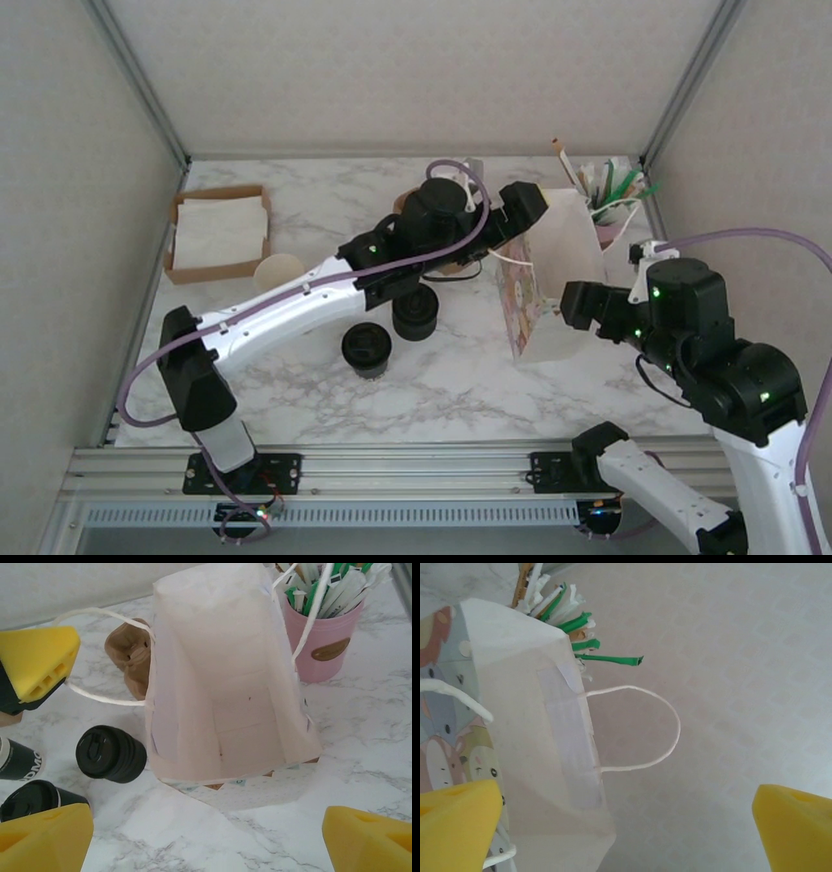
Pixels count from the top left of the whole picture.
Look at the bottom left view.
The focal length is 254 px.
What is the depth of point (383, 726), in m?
0.399
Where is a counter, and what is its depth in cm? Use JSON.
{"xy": [360, 769], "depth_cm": 38.4}
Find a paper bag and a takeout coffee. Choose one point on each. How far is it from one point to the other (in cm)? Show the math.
Paper bag: pixel (225, 691), depth: about 45.6 cm
Takeout coffee: pixel (111, 753), depth: about 39.8 cm
Gap across the image: about 21.1 cm
Depth gap = 45.6 - 39.8 = 5.8 cm
Distance = sqrt(gap across the image^2 + depth gap^2) = sqrt(21.1^2 + 5.8^2) = 21.9 cm
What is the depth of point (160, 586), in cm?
26.5
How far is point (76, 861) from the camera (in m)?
0.084
